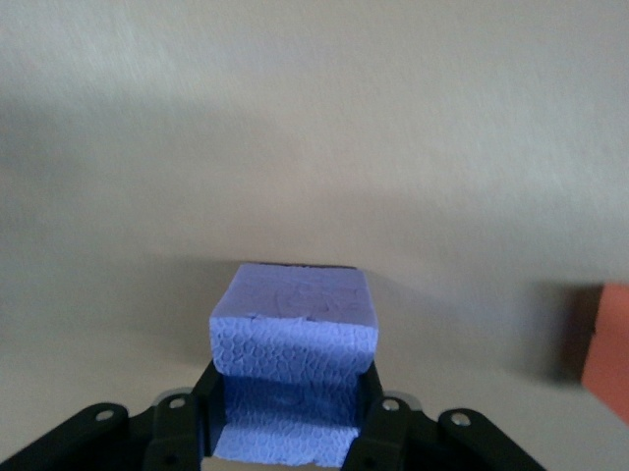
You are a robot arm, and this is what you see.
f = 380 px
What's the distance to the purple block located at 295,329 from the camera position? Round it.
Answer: 5 in
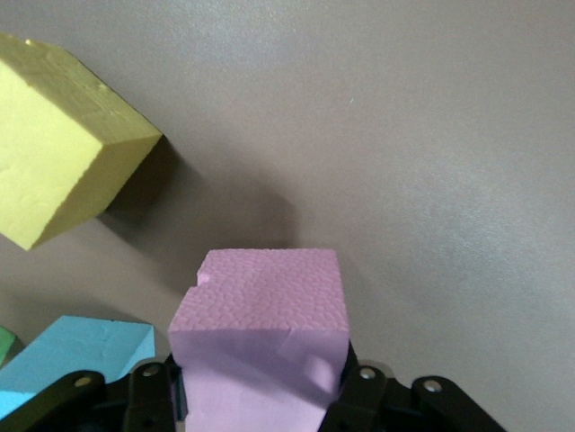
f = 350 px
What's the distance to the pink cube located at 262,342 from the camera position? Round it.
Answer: 5 in
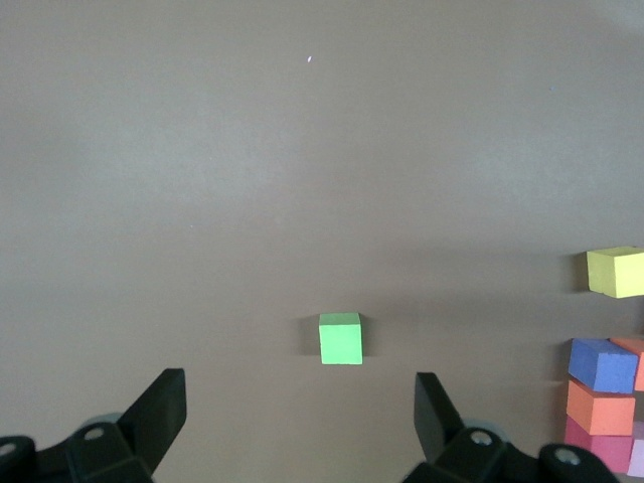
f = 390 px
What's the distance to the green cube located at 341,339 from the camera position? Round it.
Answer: 22 in
